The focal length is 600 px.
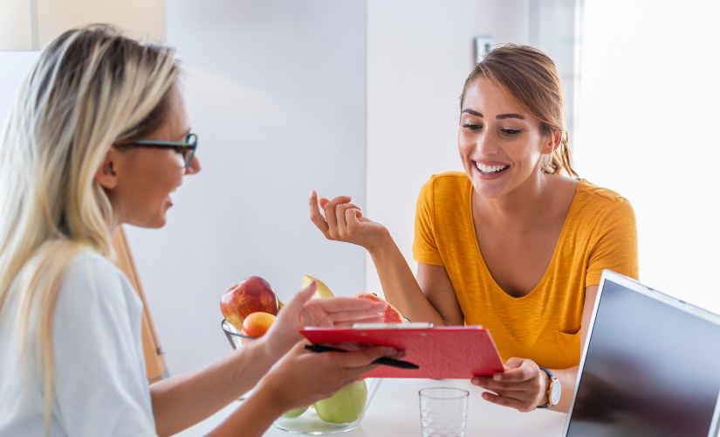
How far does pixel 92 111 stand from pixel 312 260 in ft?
5.26

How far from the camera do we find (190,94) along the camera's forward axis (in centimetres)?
244

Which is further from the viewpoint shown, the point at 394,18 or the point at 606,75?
the point at 606,75

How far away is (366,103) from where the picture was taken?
7.10 ft

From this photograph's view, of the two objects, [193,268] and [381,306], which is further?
[193,268]

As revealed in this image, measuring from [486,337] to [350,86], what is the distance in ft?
5.29

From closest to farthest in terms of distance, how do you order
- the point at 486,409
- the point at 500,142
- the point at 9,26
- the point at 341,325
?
the point at 341,325
the point at 486,409
the point at 500,142
the point at 9,26

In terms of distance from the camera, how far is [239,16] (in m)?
2.31

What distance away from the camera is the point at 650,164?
9.86ft

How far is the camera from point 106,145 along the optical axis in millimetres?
738

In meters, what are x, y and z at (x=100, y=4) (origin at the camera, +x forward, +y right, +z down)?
(1.76, -0.76, -0.63)

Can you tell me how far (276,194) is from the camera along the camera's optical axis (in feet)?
7.66

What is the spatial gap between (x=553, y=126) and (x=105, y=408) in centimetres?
114

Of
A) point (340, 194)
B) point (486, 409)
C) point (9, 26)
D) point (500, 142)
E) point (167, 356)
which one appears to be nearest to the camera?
point (486, 409)

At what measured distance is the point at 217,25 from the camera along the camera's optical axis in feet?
7.75

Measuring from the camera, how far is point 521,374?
3.15ft

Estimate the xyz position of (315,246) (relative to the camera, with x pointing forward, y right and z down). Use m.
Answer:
(2.29, -0.17, 0.10)

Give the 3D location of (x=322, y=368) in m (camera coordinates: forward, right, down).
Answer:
(0.79, -0.05, 0.20)

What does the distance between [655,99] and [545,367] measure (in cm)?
203

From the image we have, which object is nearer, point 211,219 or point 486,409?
point 486,409

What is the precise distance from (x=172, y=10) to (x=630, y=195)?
2.37 metres

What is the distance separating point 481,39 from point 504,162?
192 centimetres

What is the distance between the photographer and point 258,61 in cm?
229
